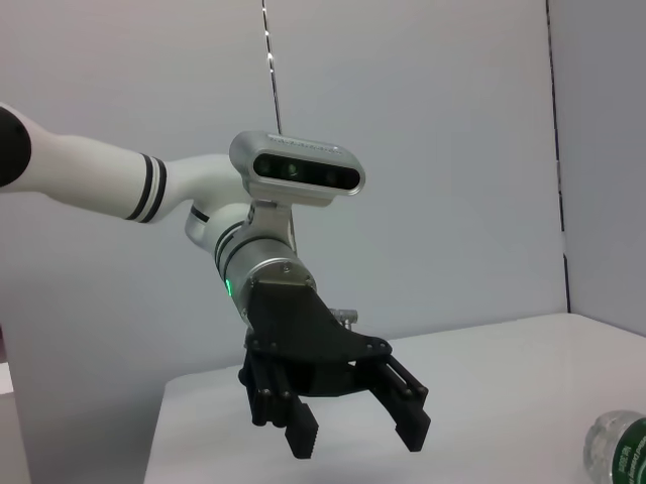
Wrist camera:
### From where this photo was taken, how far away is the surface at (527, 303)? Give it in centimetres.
92.0

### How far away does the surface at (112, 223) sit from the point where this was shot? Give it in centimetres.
81.4

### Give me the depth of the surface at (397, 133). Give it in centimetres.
86.2

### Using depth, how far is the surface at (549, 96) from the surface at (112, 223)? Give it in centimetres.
63.6

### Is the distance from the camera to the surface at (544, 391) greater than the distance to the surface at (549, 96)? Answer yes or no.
No.

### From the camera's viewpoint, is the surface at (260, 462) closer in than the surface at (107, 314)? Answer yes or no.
Yes.

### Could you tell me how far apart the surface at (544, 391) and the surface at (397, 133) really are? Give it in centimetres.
40.3

